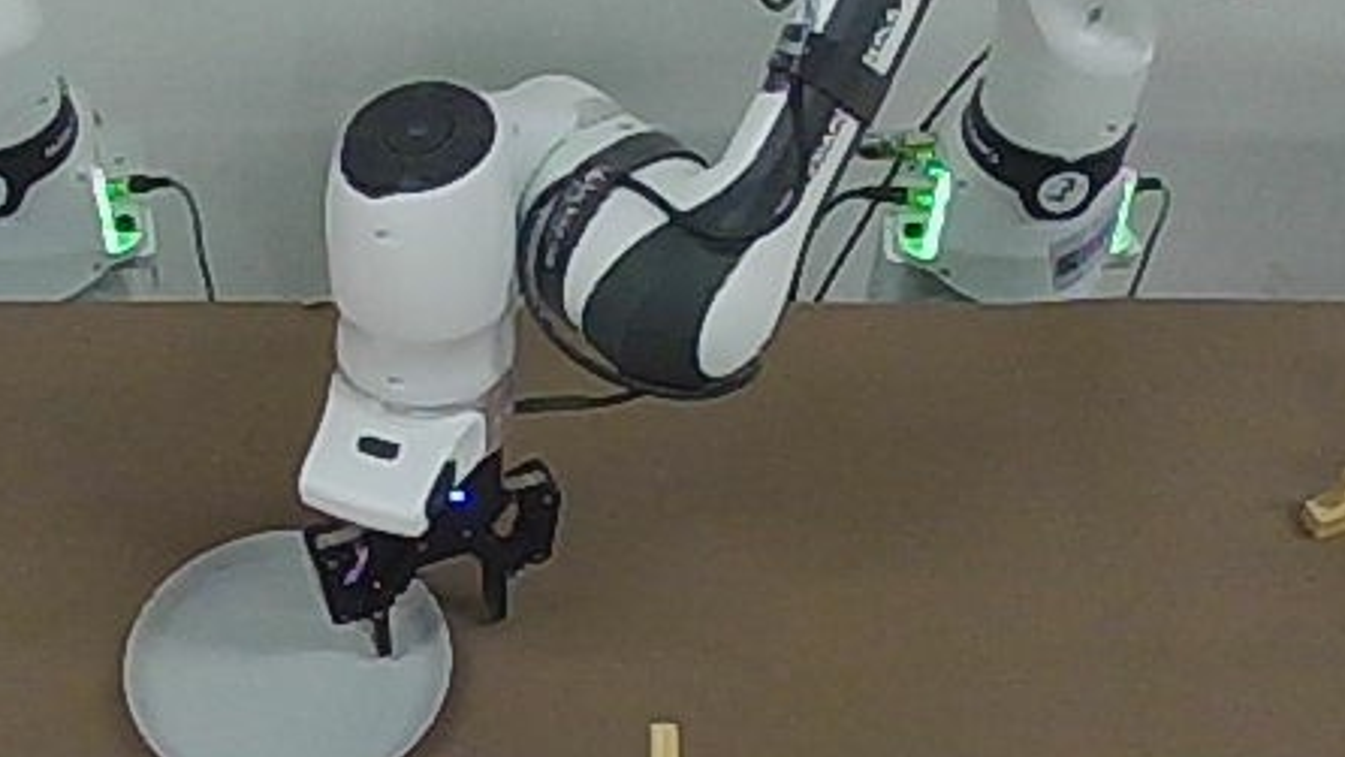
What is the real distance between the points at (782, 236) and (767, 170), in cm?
3.4
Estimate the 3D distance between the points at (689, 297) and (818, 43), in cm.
12.3
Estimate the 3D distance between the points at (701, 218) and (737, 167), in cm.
2.9
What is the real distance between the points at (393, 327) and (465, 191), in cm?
7.6
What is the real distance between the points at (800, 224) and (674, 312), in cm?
7.8
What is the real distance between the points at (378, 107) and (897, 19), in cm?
23.5
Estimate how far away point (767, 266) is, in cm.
83.7
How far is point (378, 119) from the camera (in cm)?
81.6
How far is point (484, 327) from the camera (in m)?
0.86
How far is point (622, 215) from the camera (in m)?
0.83
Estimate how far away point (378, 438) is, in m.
0.90
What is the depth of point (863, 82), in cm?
82.8
